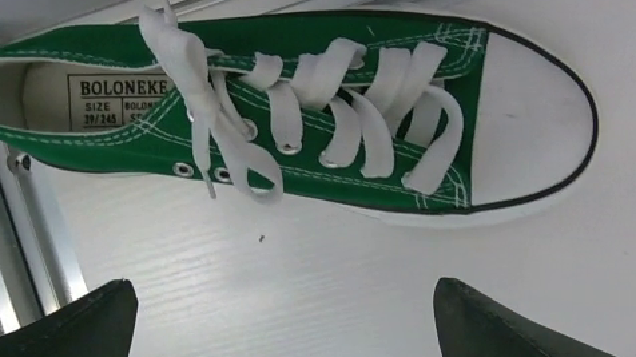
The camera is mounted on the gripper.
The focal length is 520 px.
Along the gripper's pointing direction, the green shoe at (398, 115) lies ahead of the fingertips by 7.8 centimeters.
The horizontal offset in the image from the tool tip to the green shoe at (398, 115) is 4.3 centimeters right.
